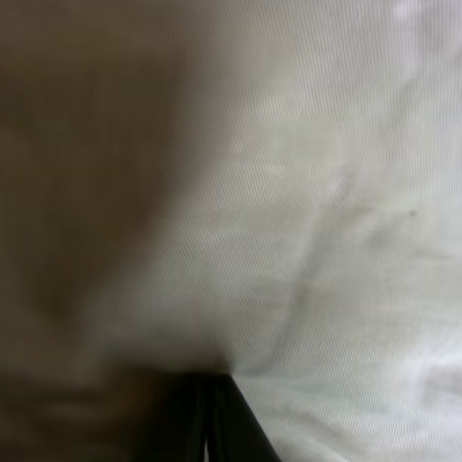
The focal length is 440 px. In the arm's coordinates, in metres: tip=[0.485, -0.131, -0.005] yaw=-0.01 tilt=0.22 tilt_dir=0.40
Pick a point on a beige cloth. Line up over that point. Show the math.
Beige cloth: at (289, 187)
Where the gripper would land: (202, 384)
Offset right in the picture ≈ 0.017 m
Offset up in the picture ≈ 0.044 m
Picture right, in the arm's axes = (cos(yaw), sin(yaw)) = (cos(-0.01), sin(-0.01)) = (1.000, -0.010)
Picture up, in the arm's axes = (-sin(yaw), cos(yaw)) = (0.010, 1.000)
Move = offset right × picture right + offset up × picture up = 0.017 × (1.000, -0.010) + 0.044 × (0.010, 1.000) = (0.017, 0.044) m
Target = tip + move = (0.485, -0.131) + (0.017, 0.044) = (0.502, -0.087) m
Distance to move = √(0.017² + 0.044²) = 0.047 m
Lined up before moving (within 0.02 m)? 0.047 ≥ 0.02, so no
